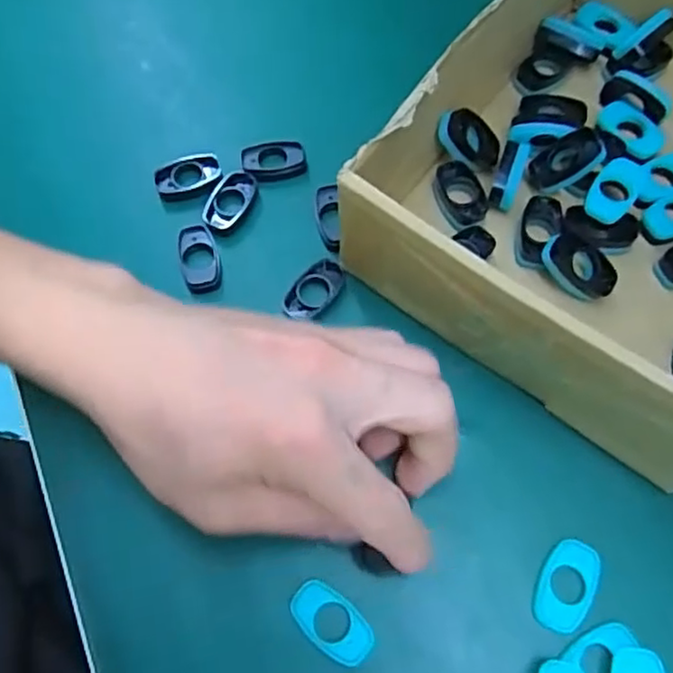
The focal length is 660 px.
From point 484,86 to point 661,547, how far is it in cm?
21.8

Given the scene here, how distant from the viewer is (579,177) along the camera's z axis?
30.0cm

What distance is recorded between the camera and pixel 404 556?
8.84 inches

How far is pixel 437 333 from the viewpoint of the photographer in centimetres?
28.1

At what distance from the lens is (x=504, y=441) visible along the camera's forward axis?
0.891 ft

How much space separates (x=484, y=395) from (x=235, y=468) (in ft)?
0.400

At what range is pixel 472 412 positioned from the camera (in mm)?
276

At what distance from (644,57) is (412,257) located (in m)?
0.183

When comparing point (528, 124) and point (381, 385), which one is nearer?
point (381, 385)

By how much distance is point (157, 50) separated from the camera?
659mm

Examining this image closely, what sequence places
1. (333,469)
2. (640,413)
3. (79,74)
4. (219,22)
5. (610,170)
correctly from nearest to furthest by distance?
(333,469)
(640,413)
(610,170)
(219,22)
(79,74)

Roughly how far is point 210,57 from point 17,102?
0.262 metres

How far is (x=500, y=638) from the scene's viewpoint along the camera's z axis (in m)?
0.242

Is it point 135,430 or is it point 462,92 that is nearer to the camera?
point 135,430

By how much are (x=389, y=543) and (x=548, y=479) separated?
0.265 feet

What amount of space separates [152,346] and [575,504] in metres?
0.172

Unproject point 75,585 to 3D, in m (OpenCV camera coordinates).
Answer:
(-0.100, 0.096, 0.252)

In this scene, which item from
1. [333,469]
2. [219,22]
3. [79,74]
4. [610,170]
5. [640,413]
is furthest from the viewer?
[79,74]

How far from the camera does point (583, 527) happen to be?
255 millimetres

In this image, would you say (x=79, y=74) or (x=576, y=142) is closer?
(x=576, y=142)

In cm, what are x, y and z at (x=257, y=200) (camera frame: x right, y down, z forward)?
(-3.7, -6.4, 31.2)

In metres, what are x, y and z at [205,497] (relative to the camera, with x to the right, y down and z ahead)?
(-0.041, 0.051, 0.208)

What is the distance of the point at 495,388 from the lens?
27.7 cm
